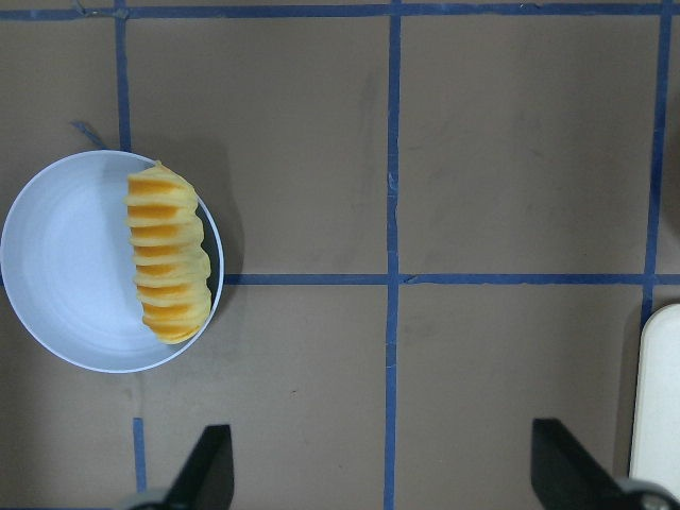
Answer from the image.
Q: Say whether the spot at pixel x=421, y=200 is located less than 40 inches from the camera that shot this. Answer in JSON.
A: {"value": true}
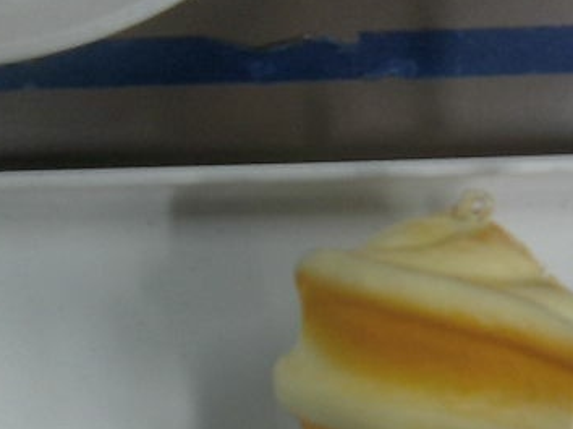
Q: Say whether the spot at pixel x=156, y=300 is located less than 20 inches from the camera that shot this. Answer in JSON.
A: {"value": true}
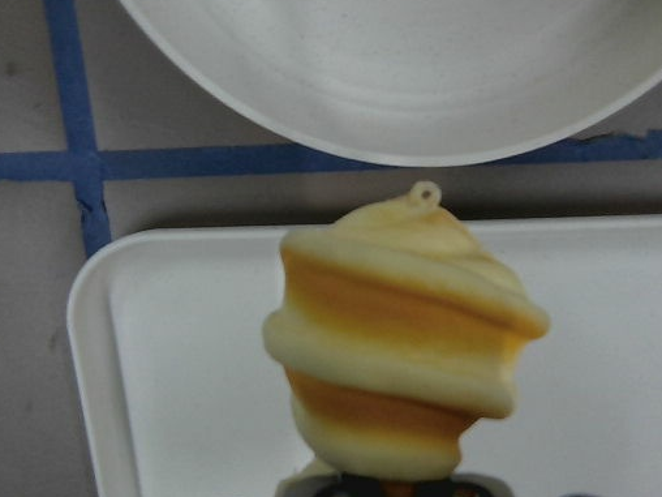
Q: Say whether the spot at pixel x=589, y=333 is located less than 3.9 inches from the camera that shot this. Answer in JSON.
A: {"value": false}
